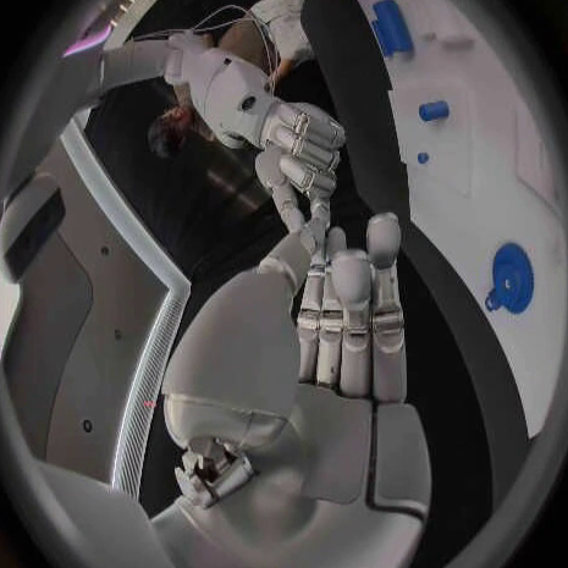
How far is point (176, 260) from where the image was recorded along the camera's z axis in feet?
5.328

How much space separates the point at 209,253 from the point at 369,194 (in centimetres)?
144.8

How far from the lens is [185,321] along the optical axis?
4.706 ft

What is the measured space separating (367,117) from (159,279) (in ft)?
6.199

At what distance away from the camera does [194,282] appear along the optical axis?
1.720 metres

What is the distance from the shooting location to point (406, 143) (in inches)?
7.69

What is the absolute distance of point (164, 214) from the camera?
1.241 m

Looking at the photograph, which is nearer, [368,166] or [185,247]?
[368,166]

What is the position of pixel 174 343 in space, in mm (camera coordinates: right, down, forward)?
(-1059, 459, 1348)

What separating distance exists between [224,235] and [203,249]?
0.300 metres

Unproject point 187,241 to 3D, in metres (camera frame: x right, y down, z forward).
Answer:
(-0.943, -0.338, 1.440)

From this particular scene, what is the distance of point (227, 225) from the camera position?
1.321 meters

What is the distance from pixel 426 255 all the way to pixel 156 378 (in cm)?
186.6

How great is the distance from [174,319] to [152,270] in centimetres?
46.3

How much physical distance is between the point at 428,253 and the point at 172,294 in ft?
6.319

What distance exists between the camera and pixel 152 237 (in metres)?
1.389

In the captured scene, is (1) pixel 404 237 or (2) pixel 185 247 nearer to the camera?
(1) pixel 404 237

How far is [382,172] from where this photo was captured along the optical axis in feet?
1.244

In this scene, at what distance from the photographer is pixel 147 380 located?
3.503 feet

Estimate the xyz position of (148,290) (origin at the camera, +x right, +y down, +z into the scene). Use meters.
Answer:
(-1.332, 0.043, 1.305)
